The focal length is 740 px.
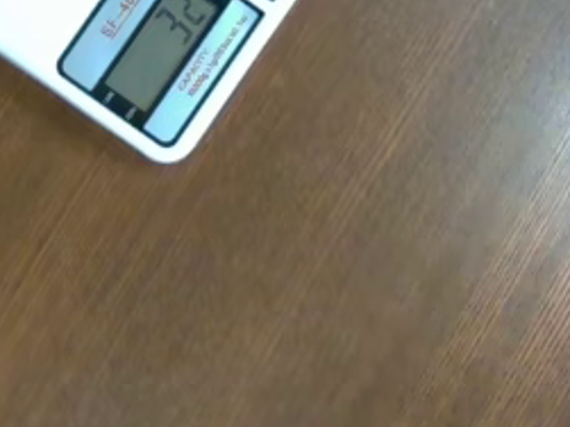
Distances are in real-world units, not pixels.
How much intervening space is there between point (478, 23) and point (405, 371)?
6.00 inches

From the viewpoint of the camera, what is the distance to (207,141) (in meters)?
0.31

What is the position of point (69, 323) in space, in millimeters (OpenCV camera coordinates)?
(-90, 46, 300)

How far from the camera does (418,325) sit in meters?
0.32

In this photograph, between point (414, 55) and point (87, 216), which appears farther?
point (414, 55)

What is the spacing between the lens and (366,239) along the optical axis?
1.044 ft

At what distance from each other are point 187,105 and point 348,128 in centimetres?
7.1

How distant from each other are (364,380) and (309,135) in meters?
0.11

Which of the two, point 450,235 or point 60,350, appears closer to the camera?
point 60,350

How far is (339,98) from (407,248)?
0.230 ft

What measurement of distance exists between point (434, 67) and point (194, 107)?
10.7 centimetres

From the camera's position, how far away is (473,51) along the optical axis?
326mm

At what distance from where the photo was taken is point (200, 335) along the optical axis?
1.009 feet

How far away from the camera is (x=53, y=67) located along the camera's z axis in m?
0.28

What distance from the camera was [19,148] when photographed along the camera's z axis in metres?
0.30

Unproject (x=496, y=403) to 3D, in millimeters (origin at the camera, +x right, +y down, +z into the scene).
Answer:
(89, 81, 325)

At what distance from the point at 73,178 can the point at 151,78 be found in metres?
0.05

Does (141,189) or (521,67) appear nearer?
(141,189)

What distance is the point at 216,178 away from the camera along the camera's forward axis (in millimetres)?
309

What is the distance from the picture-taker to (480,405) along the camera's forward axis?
0.32 meters

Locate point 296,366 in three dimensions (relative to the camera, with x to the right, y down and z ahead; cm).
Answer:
(0.4, 6.4, 31.3)
